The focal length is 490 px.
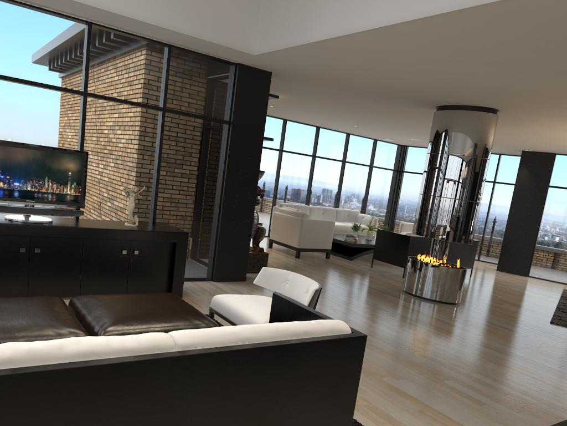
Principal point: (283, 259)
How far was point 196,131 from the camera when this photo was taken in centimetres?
591

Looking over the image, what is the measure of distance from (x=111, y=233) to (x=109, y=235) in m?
0.02

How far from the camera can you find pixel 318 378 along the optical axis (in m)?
2.36

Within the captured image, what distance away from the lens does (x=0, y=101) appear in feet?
15.5

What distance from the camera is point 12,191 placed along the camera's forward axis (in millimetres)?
4513

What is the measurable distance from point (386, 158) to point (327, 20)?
30.4ft

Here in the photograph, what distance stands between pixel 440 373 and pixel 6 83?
486 cm

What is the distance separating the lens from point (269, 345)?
7.06 ft

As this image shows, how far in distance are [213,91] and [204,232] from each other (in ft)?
5.64

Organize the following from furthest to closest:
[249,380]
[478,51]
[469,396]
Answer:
1. [478,51]
2. [469,396]
3. [249,380]

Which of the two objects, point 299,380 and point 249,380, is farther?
point 299,380

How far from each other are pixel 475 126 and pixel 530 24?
10.8ft

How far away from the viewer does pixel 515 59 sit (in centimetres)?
424

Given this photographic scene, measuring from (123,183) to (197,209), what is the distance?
98 cm

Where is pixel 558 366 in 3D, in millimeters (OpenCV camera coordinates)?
(2741, 1059, 4874)

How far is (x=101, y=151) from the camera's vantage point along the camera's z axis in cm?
534

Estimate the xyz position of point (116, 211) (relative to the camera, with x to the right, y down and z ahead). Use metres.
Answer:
(-1.91, -0.55, 5.57)

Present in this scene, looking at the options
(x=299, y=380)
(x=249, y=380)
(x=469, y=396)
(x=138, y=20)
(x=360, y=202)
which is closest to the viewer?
(x=249, y=380)

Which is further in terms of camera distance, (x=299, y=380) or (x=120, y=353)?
(x=299, y=380)

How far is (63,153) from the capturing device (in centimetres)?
469

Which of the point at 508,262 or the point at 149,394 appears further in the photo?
the point at 508,262

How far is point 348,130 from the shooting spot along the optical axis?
11.7 meters

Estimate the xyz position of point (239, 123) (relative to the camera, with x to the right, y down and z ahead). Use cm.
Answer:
(-55, -169, 610)
